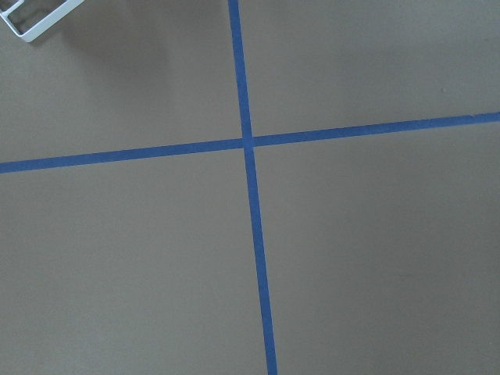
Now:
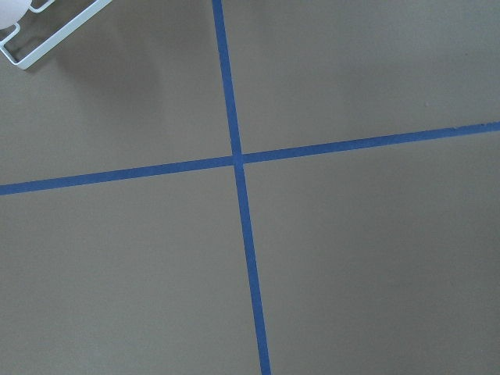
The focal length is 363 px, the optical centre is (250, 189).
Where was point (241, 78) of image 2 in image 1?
[254, 58]
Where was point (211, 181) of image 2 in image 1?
[220, 164]
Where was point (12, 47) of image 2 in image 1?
[17, 18]
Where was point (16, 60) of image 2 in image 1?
[20, 32]
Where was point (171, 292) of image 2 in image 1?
[176, 277]
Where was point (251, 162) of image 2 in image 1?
[261, 145]
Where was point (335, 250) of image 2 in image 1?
[345, 238]
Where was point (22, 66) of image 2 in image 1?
[26, 38]
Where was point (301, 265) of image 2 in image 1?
[310, 252]
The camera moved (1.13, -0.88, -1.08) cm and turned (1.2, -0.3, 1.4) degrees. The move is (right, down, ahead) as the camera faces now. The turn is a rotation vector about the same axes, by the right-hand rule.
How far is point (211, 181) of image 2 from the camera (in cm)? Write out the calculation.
In image 1: (220, 164)
Lens distortion: small
Without the rotation = (220, 164) rotated by (-1.2, 0.3, -1.4) degrees = (221, 172)
Disparity in x = 221 - 211 = 10 px
Pixels from centre = 221 - 250 = -29 px
Depth = (focal length * move right - pixels from centre * move ahead) / disparity = (363 * 1.13 - (-29) * (-1.08)) / 10 = (410.19 - 31.32) / 10 = 378.87 / 10 = 37.9 cm
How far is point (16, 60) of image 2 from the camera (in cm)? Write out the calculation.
In image 1: (20, 32)
Lens distortion: small
Without the rotation = (20, 32) rotated by (-1.2, 0.3, -1.4) degrees = (21, 47)
Disparity in y = 47 - 60 = -13 px
Pixels from centre = 47 - 189 = -142 px
Depth = (focal length * move down - pixels from centre * move ahead) / disparity = (363 * (-0.88) - (-142) * (-1.08)) / (-13) = (-319.44 - 153.36) / (-13) = -472.8 / (-13) = 36.4 cm
